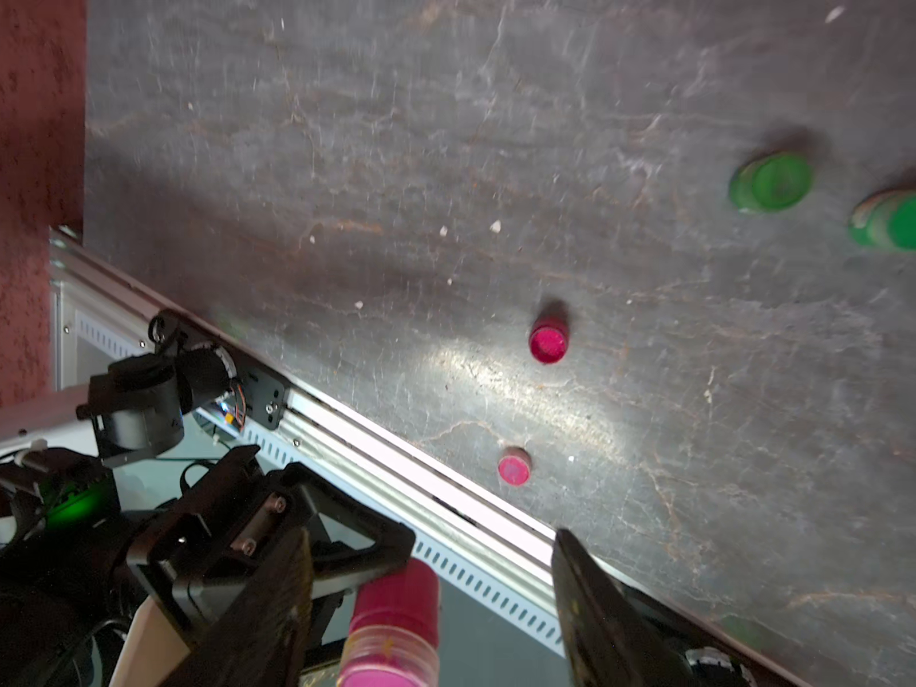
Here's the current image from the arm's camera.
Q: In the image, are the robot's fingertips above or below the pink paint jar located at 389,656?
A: above
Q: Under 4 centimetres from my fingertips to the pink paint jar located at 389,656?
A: no
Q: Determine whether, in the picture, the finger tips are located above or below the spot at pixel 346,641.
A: above
